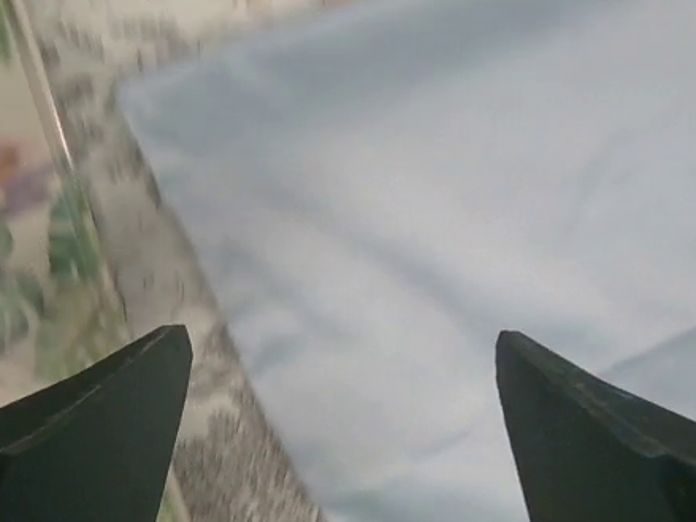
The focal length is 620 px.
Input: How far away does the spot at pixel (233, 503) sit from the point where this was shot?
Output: 27.6cm
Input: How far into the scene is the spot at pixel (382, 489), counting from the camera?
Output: 28.3cm
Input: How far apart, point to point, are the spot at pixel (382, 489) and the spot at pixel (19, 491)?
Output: 23.1cm
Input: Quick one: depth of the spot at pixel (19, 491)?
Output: 7.3cm
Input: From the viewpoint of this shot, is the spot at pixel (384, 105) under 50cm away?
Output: yes
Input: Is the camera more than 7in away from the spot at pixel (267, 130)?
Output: yes
